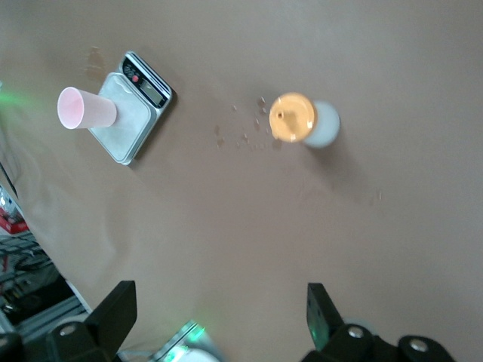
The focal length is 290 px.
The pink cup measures 0.065 metres across.
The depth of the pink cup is 0.527 metres.
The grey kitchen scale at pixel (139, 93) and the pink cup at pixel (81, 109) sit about 0.115 metres from each other.
